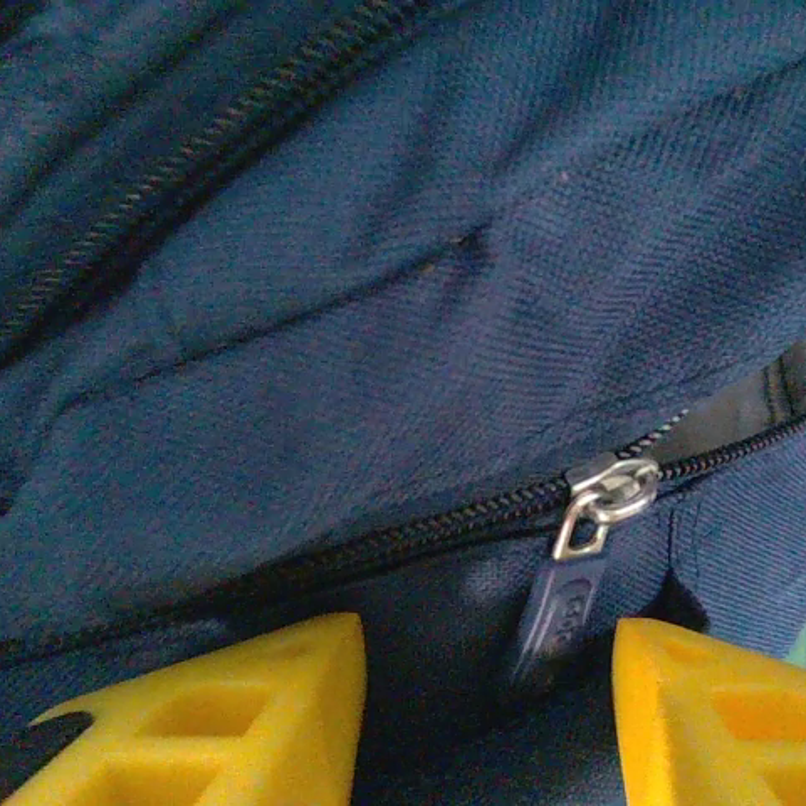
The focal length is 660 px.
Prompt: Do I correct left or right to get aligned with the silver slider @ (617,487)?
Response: Right.

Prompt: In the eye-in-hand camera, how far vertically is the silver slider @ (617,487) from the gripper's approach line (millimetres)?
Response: Up: 24 millimeters.

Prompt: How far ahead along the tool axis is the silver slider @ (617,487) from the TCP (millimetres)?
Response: 6 millimeters.

